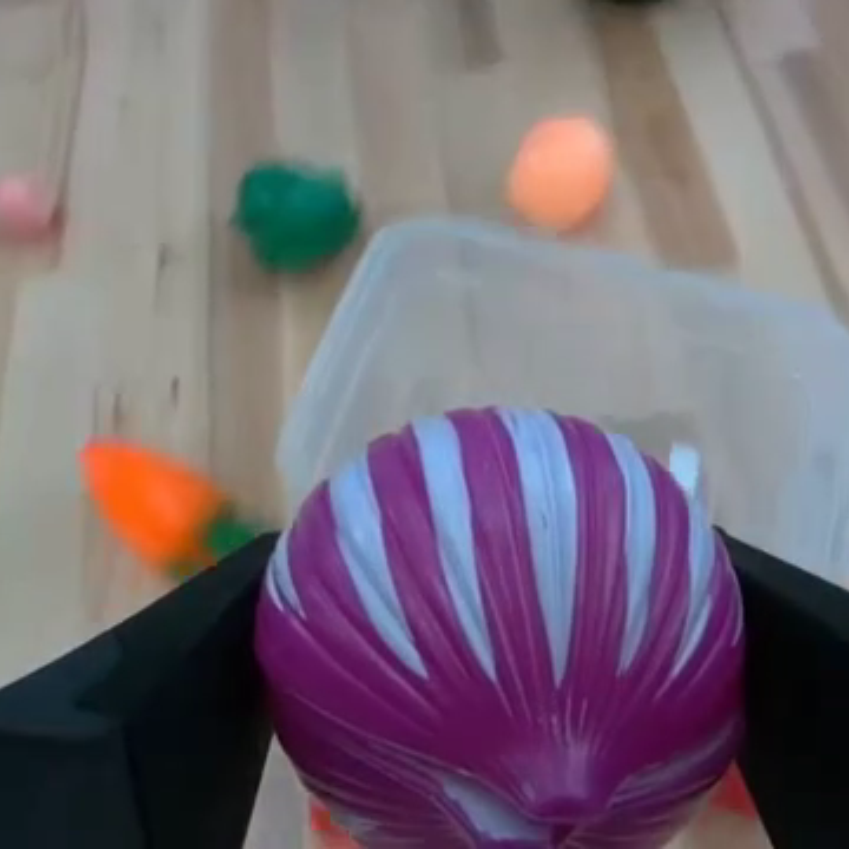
Could you estimate how far the orange carrot is from the camera, in millimetres? Answer: Close to 289 mm.
How much more must the gripper move forward for its fingers to be level with the tupperware, in millimetres? Answer: About 250 mm.
Must the jaws be moved left so they line up with the orange carrot? Reply YES or NO. Answer: YES
Relative to my gripper, is the tupperware on the left or the right? Answer: Right, no doubt.
